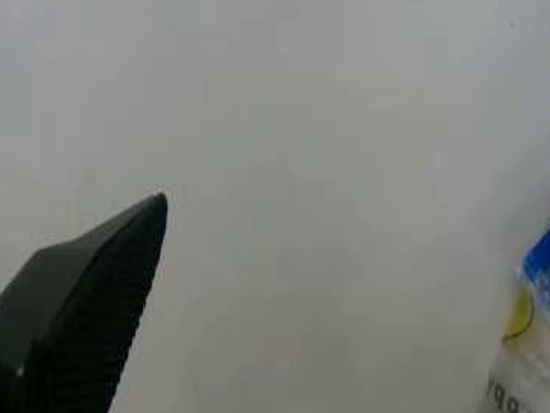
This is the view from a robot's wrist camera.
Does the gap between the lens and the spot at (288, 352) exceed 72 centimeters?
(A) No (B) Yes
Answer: A
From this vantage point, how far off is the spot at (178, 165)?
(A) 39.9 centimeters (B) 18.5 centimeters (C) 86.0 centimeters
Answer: A
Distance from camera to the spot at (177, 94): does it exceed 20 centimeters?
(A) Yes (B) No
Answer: A
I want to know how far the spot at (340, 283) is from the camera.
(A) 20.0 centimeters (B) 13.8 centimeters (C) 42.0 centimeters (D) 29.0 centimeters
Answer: C
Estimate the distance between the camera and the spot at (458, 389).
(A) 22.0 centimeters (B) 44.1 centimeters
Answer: B
